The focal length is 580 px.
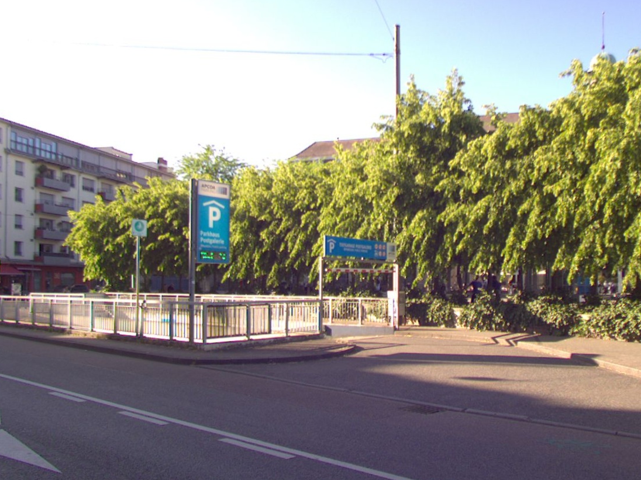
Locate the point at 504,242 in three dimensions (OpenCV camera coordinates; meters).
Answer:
(5.50, 0.06, 17.18)

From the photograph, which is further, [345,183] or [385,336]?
[345,183]

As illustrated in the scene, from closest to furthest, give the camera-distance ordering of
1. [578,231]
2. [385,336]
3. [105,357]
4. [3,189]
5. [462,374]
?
[462,374], [105,357], [578,231], [385,336], [3,189]

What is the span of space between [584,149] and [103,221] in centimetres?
2870

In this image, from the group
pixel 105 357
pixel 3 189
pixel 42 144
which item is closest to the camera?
pixel 105 357

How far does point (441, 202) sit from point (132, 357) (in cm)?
1054

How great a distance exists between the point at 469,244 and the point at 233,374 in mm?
8915

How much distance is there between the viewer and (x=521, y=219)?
1626cm

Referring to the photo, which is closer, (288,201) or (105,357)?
(105,357)

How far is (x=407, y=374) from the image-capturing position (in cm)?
1061

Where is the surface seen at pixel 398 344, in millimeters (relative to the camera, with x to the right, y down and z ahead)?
(2153, 2803, 15777)

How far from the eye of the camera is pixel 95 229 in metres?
36.1

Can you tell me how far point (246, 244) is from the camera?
29353mm

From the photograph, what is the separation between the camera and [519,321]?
55.1 ft

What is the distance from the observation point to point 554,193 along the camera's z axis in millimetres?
15845

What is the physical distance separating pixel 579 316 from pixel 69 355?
13.0 metres

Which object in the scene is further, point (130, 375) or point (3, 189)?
point (3, 189)

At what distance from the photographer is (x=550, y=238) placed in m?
16.1

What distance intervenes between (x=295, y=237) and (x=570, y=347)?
51.6 feet

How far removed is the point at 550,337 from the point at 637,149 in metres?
5.59

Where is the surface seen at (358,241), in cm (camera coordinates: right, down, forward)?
(146, 7, 2180)

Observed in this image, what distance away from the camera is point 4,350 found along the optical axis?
15.0 meters

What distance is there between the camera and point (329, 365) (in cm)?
1163
